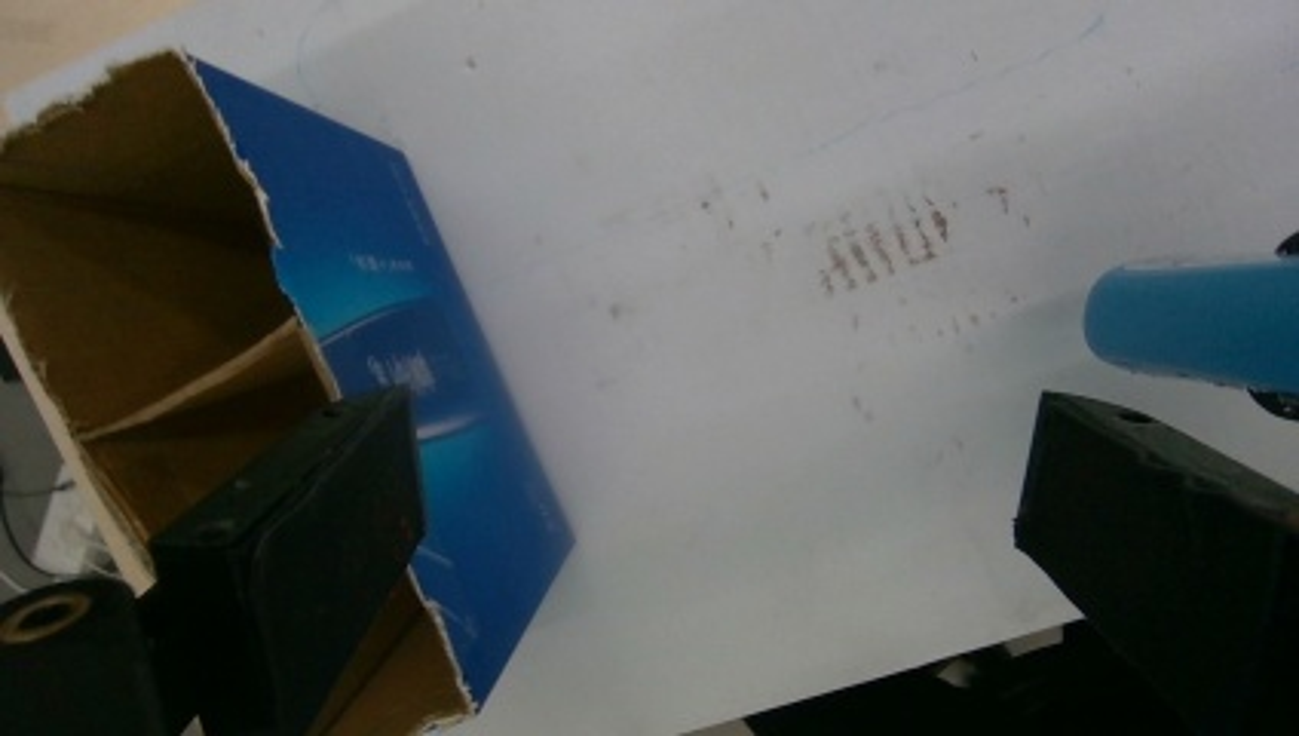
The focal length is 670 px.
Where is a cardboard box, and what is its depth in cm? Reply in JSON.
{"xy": [231, 289], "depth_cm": 33.9}
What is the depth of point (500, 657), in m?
0.27
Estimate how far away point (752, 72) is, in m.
0.35
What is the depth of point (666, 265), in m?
0.37
